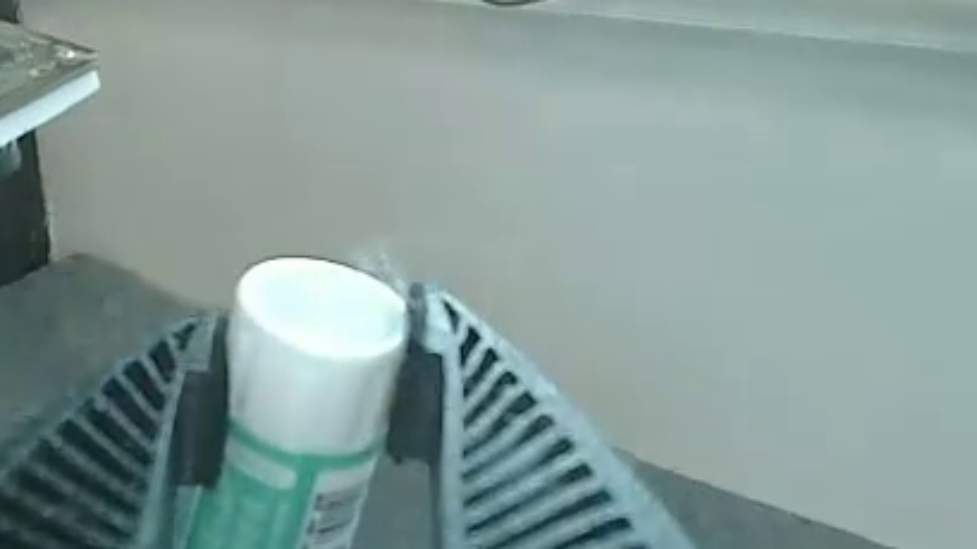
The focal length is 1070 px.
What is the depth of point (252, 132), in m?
0.647
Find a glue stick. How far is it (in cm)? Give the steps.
Pixel: (271, 512)
Endpoints: (220, 475), (363, 503)
Apparent span = sqrt((363 - 220)**2 + (503 - 475)**2) = 146 px
Physical span ~ 1.8 cm
Depth = focal length * physical span / apparent span = 1070 * 1.8 / 146 = 13.2 cm
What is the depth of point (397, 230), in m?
0.602
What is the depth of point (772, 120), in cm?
45.7
